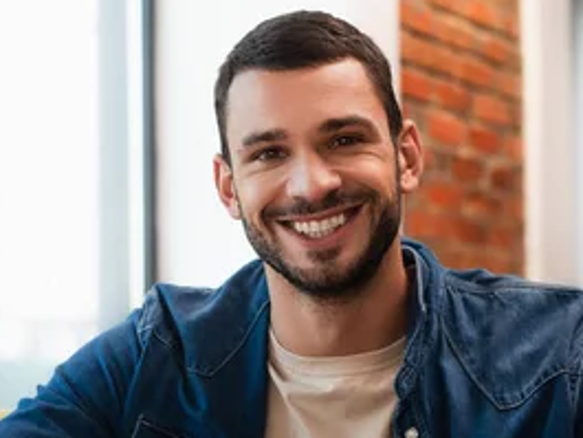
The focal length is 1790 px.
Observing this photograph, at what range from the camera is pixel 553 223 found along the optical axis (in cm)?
495

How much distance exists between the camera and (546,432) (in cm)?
169

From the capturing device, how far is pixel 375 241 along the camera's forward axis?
182 cm

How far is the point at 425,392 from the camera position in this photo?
5.74ft

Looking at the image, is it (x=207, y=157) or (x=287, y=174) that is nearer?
(x=287, y=174)

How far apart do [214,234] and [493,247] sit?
1022mm

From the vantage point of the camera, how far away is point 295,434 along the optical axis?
182cm

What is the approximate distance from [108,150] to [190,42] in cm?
31

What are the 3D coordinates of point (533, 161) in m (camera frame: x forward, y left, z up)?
(4.87, -0.65, 0.15)

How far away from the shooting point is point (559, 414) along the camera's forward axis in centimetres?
168

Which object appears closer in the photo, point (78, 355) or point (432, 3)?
point (78, 355)

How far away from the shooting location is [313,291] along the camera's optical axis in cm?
182

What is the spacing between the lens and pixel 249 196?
1.84 m

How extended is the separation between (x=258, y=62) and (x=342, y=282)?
237 millimetres

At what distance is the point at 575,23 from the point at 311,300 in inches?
177

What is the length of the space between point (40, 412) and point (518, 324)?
49 centimetres

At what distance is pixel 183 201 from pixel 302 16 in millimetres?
2095

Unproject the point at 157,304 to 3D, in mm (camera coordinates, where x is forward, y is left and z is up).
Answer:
(1909, 143, -91)

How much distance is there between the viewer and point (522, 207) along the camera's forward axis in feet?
15.9

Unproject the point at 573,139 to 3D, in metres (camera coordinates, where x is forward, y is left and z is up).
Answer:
(5.48, -0.84, 0.24)

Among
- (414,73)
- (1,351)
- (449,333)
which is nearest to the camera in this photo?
(449,333)

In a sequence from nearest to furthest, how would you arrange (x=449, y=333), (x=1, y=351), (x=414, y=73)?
(x=449, y=333) < (x=1, y=351) < (x=414, y=73)
